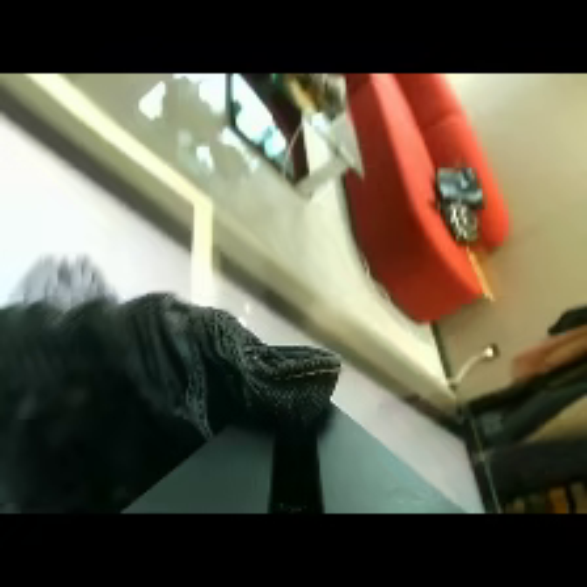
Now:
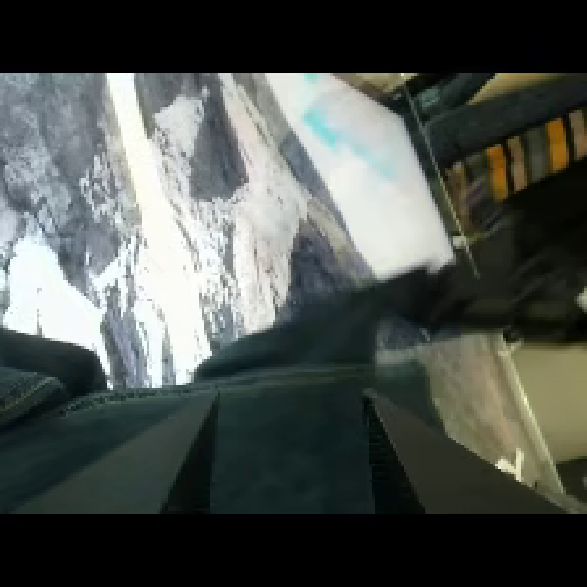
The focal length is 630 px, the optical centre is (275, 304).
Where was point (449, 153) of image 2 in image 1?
[510, 486]
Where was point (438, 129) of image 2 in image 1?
[501, 463]
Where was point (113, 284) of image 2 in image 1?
out of view
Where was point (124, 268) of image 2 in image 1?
out of view
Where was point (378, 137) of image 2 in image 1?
[439, 463]
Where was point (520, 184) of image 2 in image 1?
out of view
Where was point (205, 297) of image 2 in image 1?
out of view
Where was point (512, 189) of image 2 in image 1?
out of view
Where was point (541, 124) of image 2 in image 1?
out of view
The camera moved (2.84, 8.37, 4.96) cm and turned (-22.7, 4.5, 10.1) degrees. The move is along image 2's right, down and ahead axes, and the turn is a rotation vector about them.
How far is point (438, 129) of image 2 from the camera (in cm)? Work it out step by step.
Match in image 1: (501, 463)
Lens distortion: small
With the camera's turn undone = (501, 463) rotated by (22.7, -4.5, -10.1) degrees = (446, 173)
Disparity in y = 173 - 129 = 44 px
Pixels from centre = 173 - 304 = -131 px
Depth = (focal length * move down - pixels from centre * move ahead) / disparity = (630 * 8.37 - (-131) * 4.96) / 44 = (5273.1 - (-649.76)) / 44 = 5922.86 / 44 = 134.6 cm
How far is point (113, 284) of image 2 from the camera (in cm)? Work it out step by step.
Match in image 1: out of view, so can't triangulate
Depth by eye ≈ 56.8 cm
